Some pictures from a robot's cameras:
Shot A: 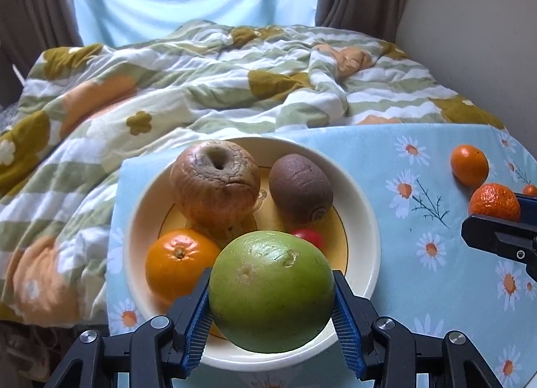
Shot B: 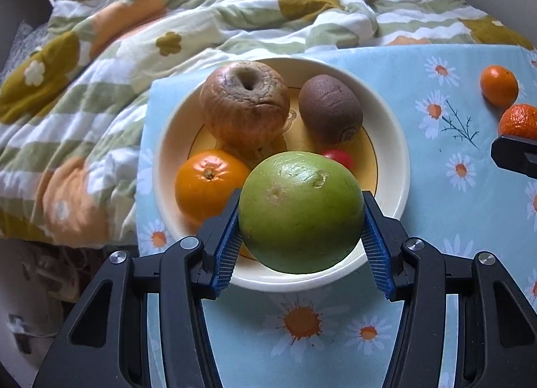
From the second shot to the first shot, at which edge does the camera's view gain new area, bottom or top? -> Top.
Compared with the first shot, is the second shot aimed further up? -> No.
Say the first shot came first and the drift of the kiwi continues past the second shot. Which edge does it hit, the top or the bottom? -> The top.
